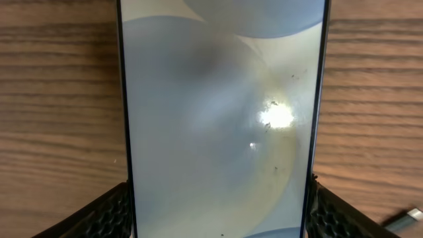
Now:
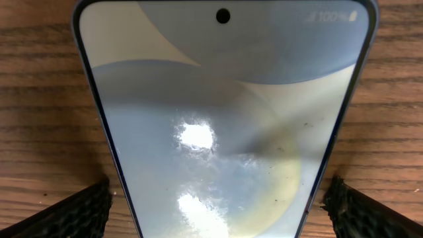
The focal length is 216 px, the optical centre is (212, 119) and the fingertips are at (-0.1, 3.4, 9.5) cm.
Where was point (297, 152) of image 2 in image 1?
[290, 105]
